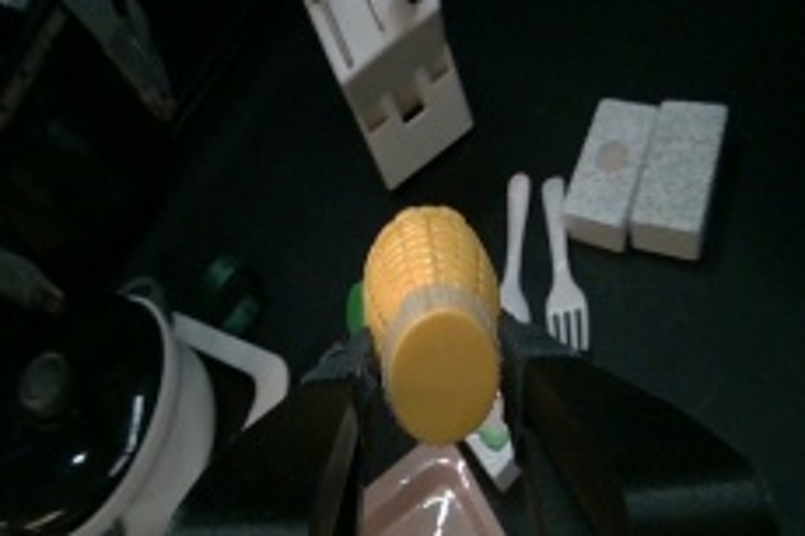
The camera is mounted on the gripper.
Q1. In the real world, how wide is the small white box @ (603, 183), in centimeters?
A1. Approximately 3.7 cm

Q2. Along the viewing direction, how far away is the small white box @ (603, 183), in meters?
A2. Approximately 0.328 m

